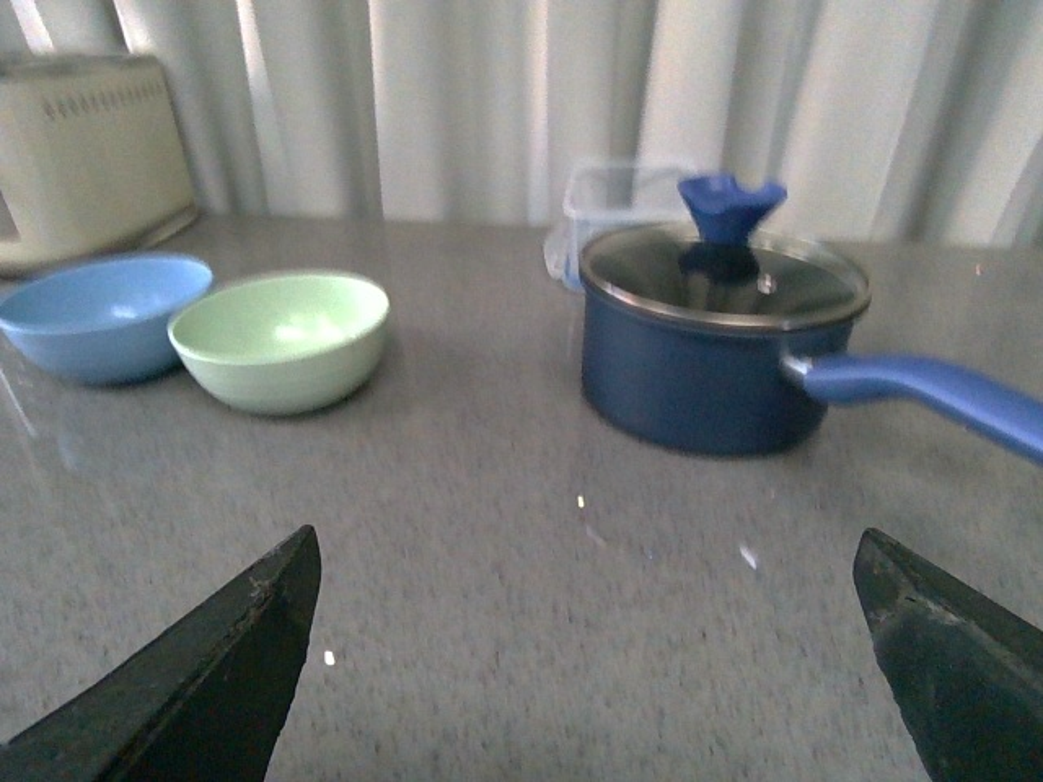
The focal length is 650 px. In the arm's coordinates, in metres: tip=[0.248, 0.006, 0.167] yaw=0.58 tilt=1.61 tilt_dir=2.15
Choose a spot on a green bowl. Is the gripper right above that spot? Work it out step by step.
Green bowl: at (277, 342)
Going straight down, the gripper lands: below the picture
Gap right in the picture ≈ -0.188 m
Gap up in the picture ≈ 0.357 m
Picture right, in the arm's axes = (cos(yaw), sin(yaw)) = (cos(0.58), sin(0.58)) = (0.836, 0.548)
Picture up, in the arm's axes = (-sin(yaw), cos(yaw)) = (-0.548, 0.836)
Move = gap right × picture right + gap up × picture up = -0.188 × (0.836, 0.548) + 0.357 × (-0.548, 0.836) = (-0.353, 0.195) m
Goal = tip + move = (0.248, 0.006) + (-0.353, 0.195) = (-0.105, 0.201) m
Length of the move = √((-0.353)² + 0.195²) = 0.403 m
Lined up (within 0.02 m)? 0.403 ≥ 0.02, so no
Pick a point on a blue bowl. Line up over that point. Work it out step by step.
Blue bowl: at (82, 346)
Going straight down, the gripper lands: below the picture
Gap right in the picture ≈ -0.282 m
Gap up in the picture ≈ 0.287 m
Picture right, in the arm's axes = (cos(yaw), sin(yaw)) = (cos(0.58), sin(0.58)) = (0.836, 0.548)
Picture up, in the arm's axes = (-sin(yaw), cos(yaw)) = (-0.548, 0.836)
Move = gap right × picture right + gap up × picture up = -0.282 × (0.836, 0.548) + 0.287 × (-0.548, 0.836) = (-0.393, 0.085) m
Goal = tip + move = (0.248, 0.006) + (-0.393, 0.085) = (-0.145, 0.091) m
Length of the move = √((-0.393)² + 0.085²) = 0.402 m
Lined up already (within 0.02 m)? 0.402 ≥ 0.02, so no
